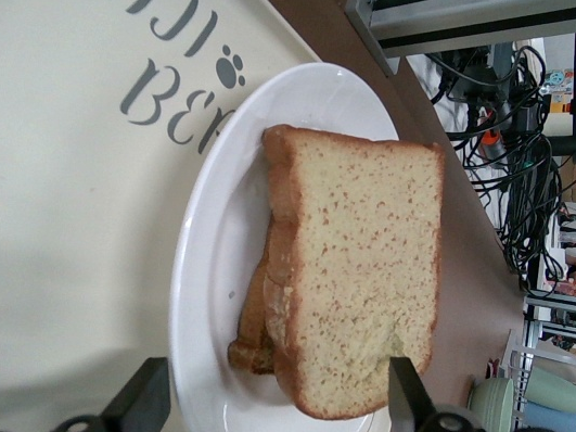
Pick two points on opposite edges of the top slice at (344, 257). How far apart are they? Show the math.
Physical size ≈ 13.6 cm
Edges: (320, 418), (363, 139)
Apparent size = √((363 - 320)² + (418 - 139)²) = 282 px
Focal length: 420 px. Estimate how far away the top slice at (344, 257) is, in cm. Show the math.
Depth = focal length · physical size / apparent size = 420 · 13.6 / 282 = 20.3 cm
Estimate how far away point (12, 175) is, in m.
0.125
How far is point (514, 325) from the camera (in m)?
1.067
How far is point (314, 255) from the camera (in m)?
0.193
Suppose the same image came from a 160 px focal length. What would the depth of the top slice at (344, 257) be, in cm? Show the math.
Depth = focal length · physical size / apparent size = 160 · 13.6 / 282 = 7.7 cm
